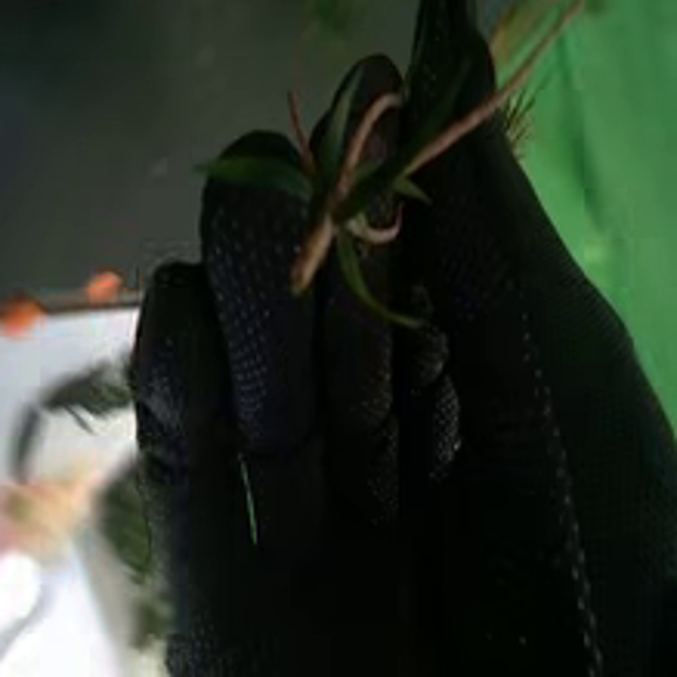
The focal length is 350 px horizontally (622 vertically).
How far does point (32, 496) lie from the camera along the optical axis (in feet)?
0.867

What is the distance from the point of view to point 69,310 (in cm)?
15.6

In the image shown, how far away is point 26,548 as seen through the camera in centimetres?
29.5

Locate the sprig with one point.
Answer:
[338, 199]

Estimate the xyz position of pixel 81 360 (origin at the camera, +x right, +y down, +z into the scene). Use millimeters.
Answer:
(-142, 7, 192)

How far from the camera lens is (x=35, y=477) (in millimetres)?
259

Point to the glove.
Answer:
[363,332]

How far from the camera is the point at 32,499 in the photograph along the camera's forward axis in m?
0.264

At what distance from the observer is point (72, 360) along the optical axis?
7.31 inches

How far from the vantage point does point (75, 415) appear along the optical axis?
237 mm

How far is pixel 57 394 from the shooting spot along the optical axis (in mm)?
200
